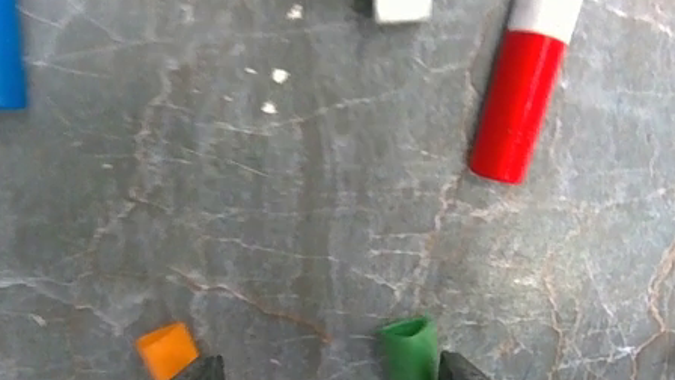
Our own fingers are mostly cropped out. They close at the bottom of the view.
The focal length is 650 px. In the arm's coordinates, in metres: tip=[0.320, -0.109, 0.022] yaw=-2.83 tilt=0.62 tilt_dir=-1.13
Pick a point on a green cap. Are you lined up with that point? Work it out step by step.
Green cap: at (410, 344)
Going straight down, the gripper lands at: (335, 348)
Error right in the image ≈ 0.018 m
Error up in the image ≈ 0.004 m
Image right, in the arm's axes = (cos(yaw), sin(yaw)) = (cos(-2.83), sin(-2.83)) = (-0.952, -0.307)
Image up, in the arm's axes = (-sin(yaw), cos(yaw)) = (0.307, -0.952)
Move = error right × image right + error up × image up = 0.018 × (-0.952, -0.307) + 0.004 × (0.307, -0.952) = (-0.016, -0.009) m
Target = tip + move = (0.320, -0.109) + (-0.016, -0.009) = (0.304, -0.118) m
Distance to move = √((-0.016)² + (-0.009)²) = 0.018 m
Lined up (within 0.02 m)? 0.018 < 0.02, so yes
